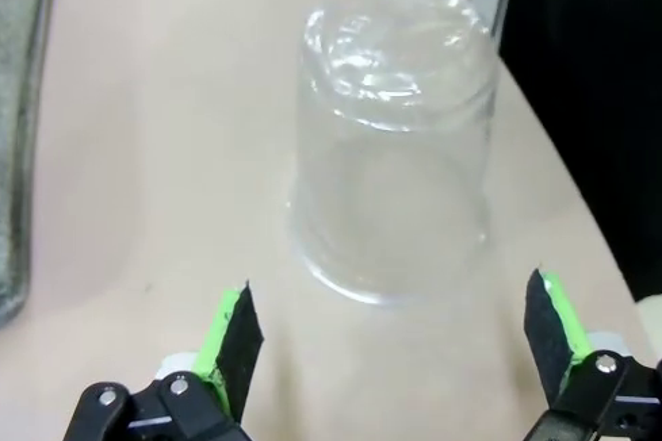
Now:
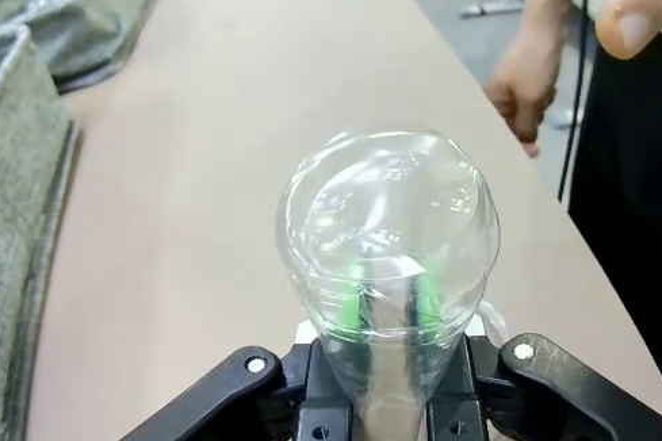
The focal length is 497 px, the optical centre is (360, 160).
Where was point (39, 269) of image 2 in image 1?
[29, 104]
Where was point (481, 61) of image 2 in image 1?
out of view
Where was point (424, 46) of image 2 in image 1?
out of view
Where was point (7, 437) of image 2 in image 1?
[14, 255]
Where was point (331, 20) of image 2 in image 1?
out of view
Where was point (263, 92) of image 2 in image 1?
out of view
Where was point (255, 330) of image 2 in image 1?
[227, 129]
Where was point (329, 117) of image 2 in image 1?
out of view
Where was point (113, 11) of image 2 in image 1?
out of view
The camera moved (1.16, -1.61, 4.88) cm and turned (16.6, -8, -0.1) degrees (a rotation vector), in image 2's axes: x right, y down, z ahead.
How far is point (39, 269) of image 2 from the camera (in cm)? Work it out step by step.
Same point in image 1: (29, 104)
Lens distortion: too large to triangulate
Estimated depth ≈ 22.4 cm
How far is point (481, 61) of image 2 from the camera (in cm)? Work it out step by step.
Same point in image 1: out of view, so can't triangulate
Estimated depth ≈ 201.6 cm
